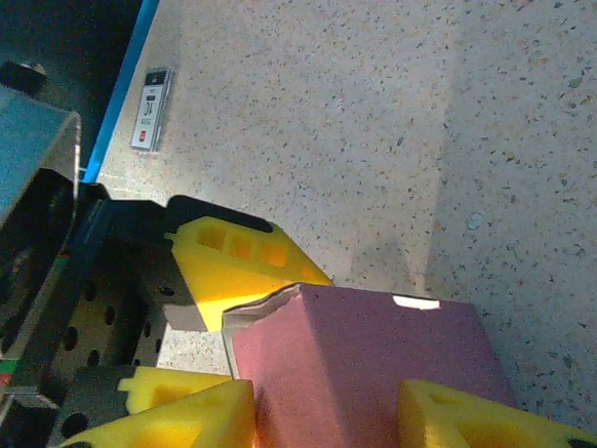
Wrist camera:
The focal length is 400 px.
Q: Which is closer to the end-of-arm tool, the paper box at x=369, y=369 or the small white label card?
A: The paper box
